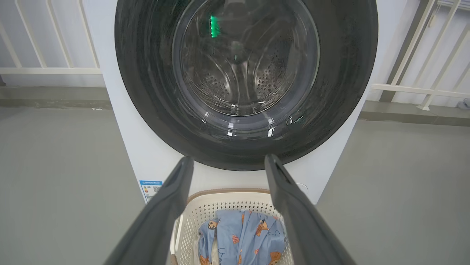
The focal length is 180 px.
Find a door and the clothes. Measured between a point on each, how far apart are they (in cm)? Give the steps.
Door: pixel (154, 91), depth ≈ 36.4 cm
Clothes: pixel (242, 236), depth ≈ 44.2 cm
Difference in the image plane ≈ 38.3 cm
Depth difference = 44.2 − 36.4 = 7.8 cm
Straight-line distance = √(difference in the image plane² + depth difference²) = √(38.3² + 7.8²) = 39.1 cm
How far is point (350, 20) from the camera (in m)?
0.30
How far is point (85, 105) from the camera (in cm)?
112.9
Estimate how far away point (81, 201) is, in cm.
59.1
